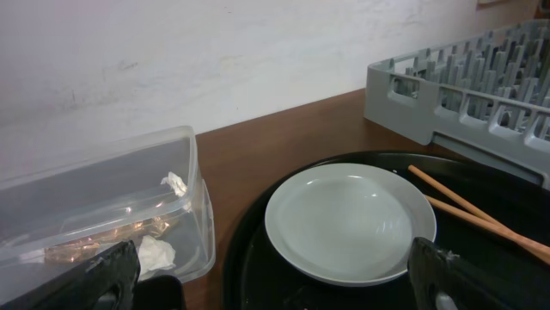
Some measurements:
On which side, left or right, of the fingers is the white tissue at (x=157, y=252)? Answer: left
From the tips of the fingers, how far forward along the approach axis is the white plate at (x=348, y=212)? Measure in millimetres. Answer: 210 mm
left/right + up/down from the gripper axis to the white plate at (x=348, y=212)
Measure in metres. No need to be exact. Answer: right 0.09 m and down 0.14 m
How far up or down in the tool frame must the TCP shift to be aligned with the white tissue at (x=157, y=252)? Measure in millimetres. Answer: down 145 mm
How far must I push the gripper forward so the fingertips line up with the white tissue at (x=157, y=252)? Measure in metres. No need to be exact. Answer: 0.14 m
